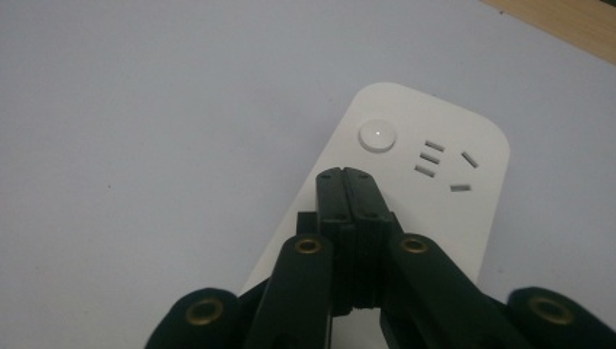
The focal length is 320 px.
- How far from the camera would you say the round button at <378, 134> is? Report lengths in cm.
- 12.8 centimetres
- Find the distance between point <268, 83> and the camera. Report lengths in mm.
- 185 millimetres
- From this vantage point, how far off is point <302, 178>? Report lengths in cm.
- 15.7 centimetres
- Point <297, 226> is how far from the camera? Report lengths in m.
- 0.088 metres
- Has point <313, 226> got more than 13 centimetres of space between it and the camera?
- No
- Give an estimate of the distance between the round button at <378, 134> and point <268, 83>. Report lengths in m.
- 0.085 metres
